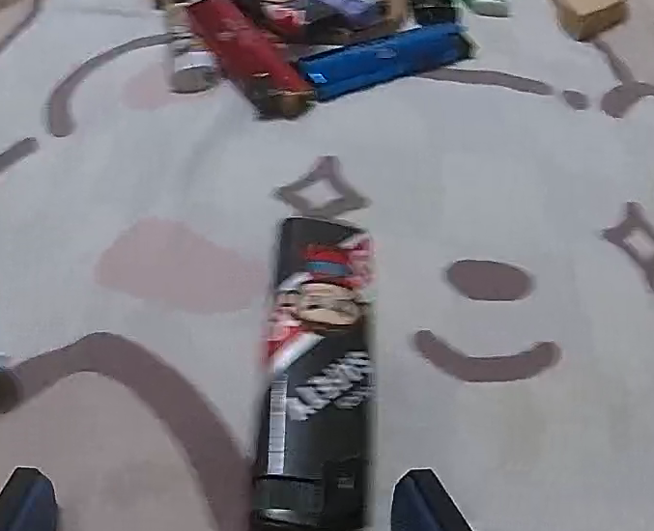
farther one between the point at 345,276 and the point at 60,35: point at 60,35
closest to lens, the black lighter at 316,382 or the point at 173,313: black lighter at 316,382
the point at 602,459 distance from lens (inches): 5
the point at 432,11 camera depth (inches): 10
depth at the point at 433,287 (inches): 6
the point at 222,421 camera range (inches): 5
